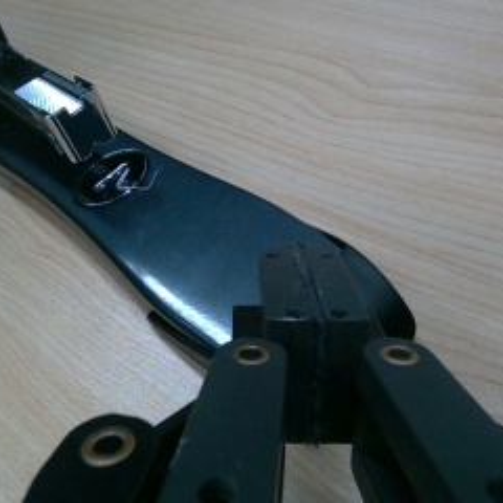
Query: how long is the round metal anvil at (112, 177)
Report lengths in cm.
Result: 2.8
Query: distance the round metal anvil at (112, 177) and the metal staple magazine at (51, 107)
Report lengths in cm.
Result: 3.0
